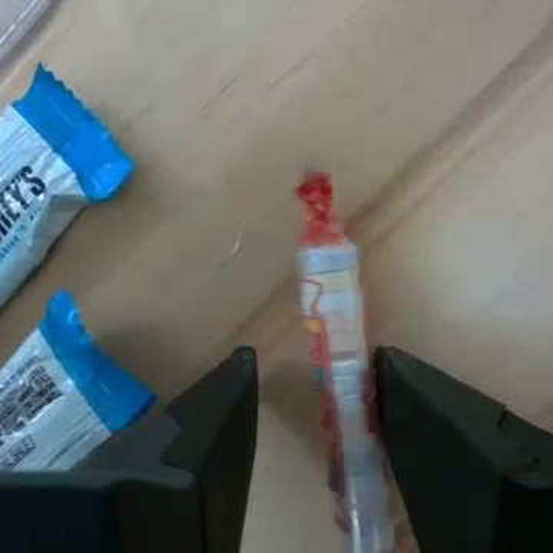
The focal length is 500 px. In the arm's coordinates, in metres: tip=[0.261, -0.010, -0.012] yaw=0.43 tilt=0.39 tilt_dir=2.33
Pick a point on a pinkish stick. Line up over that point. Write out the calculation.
Pinkish stick: at (334, 346)
Going straight down, the gripper lands at: (320, 367)
Gap right in the picture ≈ 0.004 m
Gap up in the picture ≈ 0.006 m
Picture right, in the arm's axes = (cos(yaw), sin(yaw)) = (cos(0.43), sin(0.43)) = (0.909, 0.417)
Picture up, in the arm's axes = (-sin(yaw), cos(yaw)) = (-0.417, 0.909)
Move = gap right * picture right + gap up * picture up = 0.004 * (0.909, 0.417) + 0.006 * (-0.417, 0.909) = (0.001, 0.007) m
Goal = tip + move = (0.261, -0.010) + (0.001, 0.007) = (0.262, -0.003) m
Distance to move = sqrt(0.001^2 + 0.007^2) = 0.007 m
Lined up before moving (within 0.02 m)? 0.007 < 0.02, so yes
